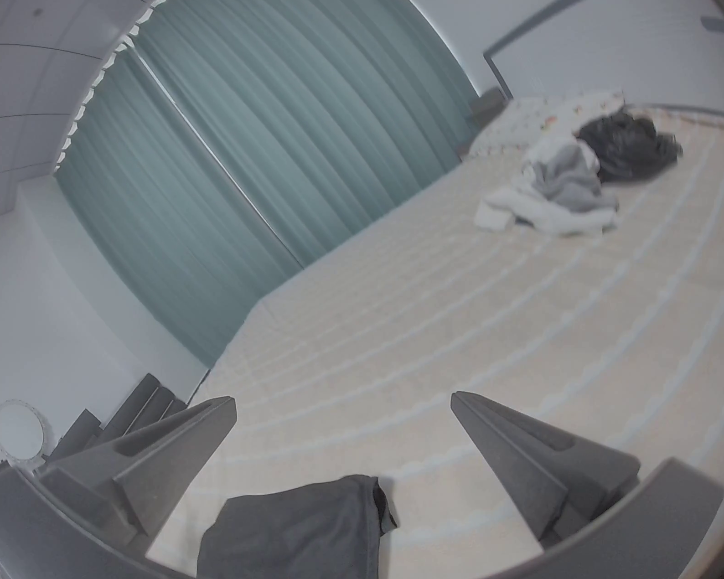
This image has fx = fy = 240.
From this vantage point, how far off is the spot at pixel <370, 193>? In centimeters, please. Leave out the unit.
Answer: 149.8
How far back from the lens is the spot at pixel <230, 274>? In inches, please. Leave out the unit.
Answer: 67.0
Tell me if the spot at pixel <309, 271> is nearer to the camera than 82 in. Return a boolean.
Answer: True
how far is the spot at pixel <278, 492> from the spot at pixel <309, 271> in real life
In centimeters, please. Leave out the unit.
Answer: 107.2
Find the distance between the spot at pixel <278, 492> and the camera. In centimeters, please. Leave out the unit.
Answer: 28.5
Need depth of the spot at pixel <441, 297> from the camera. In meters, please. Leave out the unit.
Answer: 0.457
